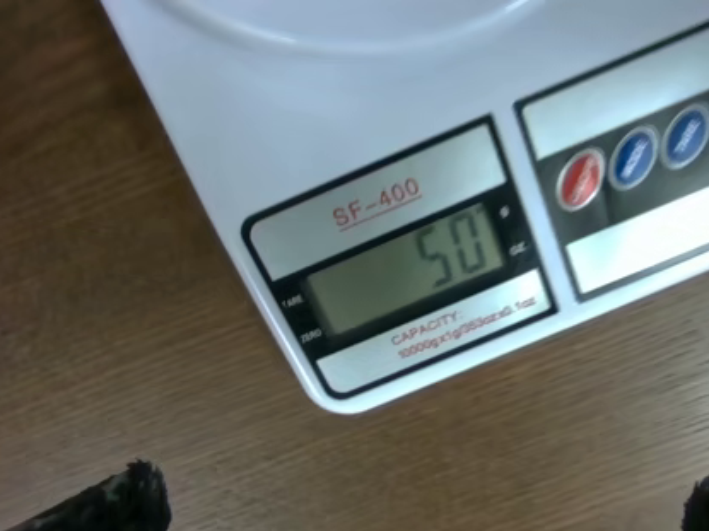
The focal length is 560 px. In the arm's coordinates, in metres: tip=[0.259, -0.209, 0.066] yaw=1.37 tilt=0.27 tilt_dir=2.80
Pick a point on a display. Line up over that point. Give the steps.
Display: at (448, 253)
Where the gripper would land: (425, 388)
Error right in the picture ≈ 0.006 m
Error up in the picture ≈ 0.038 m
Picture right, in the arm's axes = (cos(yaw), sin(yaw)) = (cos(1.37), sin(1.37)) = (0.199, 0.980)
Picture up, in the arm's axes = (-sin(yaw), cos(yaw)) = (-0.980, 0.199)
Move = error right × picture right + error up × picture up = 0.006 × (0.199, 0.980) + 0.038 × (-0.980, 0.199) = (-0.036, 0.013) m
Goal = tip + move = (0.259, -0.209) + (-0.036, 0.013) = (0.223, -0.196) m
Distance to move = √((-0.036)² + 0.013²) = 0.038 m
Lined up before the move (within 0.02 m)? 0.038 ≥ 0.02, so no
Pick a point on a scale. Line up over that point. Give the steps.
Scale: at (479, 164)
Where the gripper would land: (425, 388)
Error right in the picture ≈ 0.013 m
Error up in the picture ≈ 0.060 m
Picture right, in the arm's axes = (cos(yaw), sin(yaw)) = (cos(1.37), sin(1.37)) = (0.199, 0.980)
Picture up, in the arm's axes = (-sin(yaw), cos(yaw)) = (-0.980, 0.199)
Move = error right × picture right + error up × picture up = 0.013 × (0.199, 0.980) + 0.060 × (-0.980, 0.199) = (-0.056, 0.025) m
Goal = tip + move = (0.259, -0.209) + (-0.056, 0.025) = (0.203, -0.184) m
Distance to move = √((-0.056)² + 0.025²) = 0.061 m
Lined up before the move (within 0.02 m)? 0.061 ≥ 0.02, so no
